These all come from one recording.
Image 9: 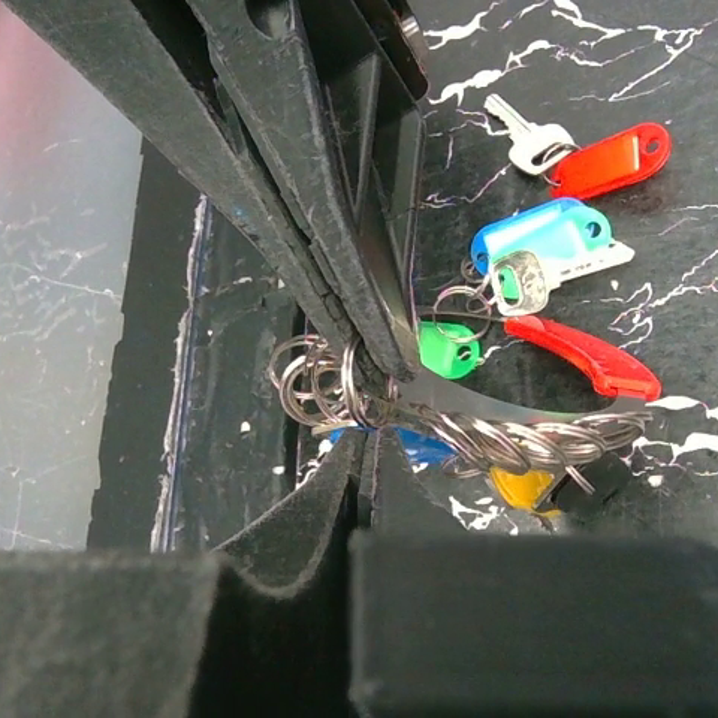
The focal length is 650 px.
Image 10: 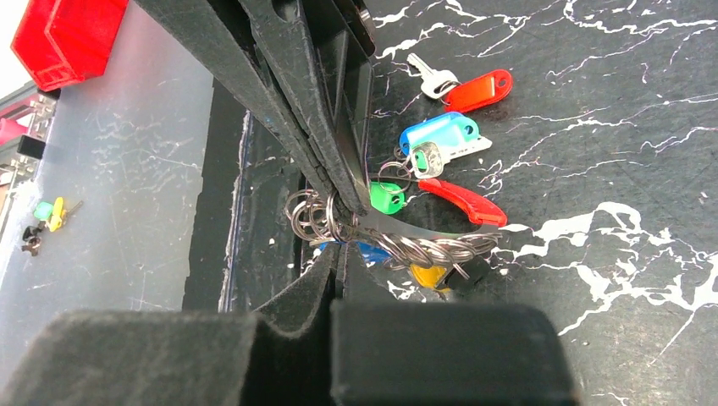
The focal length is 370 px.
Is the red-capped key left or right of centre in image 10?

right

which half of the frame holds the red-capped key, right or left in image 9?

right

